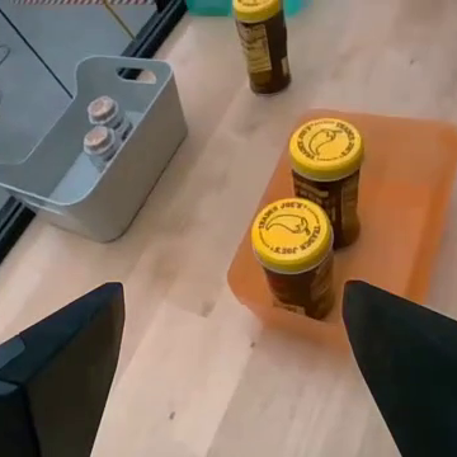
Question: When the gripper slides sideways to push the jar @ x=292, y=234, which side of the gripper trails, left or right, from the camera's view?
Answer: left

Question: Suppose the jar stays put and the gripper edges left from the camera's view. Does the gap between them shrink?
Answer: no

